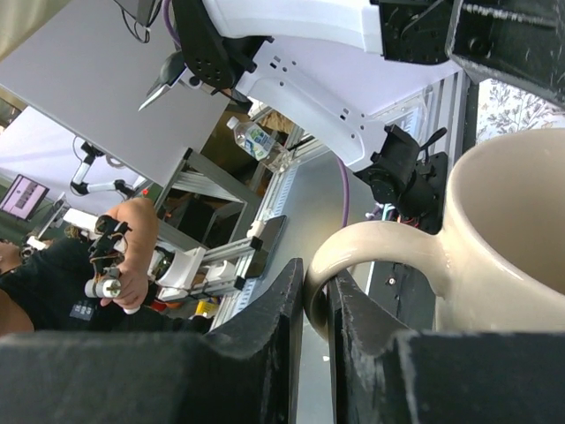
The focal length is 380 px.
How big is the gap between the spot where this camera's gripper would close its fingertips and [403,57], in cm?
23.8

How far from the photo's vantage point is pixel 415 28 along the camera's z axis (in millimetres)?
285

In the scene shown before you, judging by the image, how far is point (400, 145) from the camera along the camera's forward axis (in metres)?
0.508

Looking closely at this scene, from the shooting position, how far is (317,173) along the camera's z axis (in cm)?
92.5

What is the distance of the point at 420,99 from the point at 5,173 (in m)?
3.162

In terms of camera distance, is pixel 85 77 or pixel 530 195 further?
pixel 85 77

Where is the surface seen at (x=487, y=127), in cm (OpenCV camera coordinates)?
(32.3, -13.3, 57.4)

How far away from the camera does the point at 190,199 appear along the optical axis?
2870mm

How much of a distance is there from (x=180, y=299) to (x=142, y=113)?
1.514 metres

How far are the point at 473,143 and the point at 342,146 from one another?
24.3 centimetres

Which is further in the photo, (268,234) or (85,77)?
(85,77)

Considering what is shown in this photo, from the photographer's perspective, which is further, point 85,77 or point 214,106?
point 214,106

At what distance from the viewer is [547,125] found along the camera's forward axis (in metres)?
0.489

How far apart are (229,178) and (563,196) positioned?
2452 mm

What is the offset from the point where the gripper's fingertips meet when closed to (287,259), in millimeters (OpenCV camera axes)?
(-1, 81, 668)

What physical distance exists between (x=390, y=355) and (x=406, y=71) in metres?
0.827

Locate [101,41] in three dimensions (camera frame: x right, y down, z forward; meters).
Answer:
(-0.992, -0.939, 2.192)

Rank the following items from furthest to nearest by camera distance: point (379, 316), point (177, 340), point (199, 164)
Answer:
point (199, 164) → point (379, 316) → point (177, 340)

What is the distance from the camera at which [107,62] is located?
7.205ft

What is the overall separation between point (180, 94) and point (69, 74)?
0.578 metres

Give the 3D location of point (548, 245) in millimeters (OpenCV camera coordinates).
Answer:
(105, 13, 140)

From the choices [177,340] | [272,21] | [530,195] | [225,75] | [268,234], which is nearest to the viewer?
[177,340]

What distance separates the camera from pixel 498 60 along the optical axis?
0.527ft

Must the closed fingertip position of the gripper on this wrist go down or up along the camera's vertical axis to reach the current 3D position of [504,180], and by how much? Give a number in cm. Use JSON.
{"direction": "up", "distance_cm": 3.1}

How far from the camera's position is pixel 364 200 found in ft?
2.378

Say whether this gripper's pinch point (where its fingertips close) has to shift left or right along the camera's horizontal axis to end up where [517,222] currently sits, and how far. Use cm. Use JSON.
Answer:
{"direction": "right", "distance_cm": 7.6}

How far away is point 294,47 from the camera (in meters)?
0.812
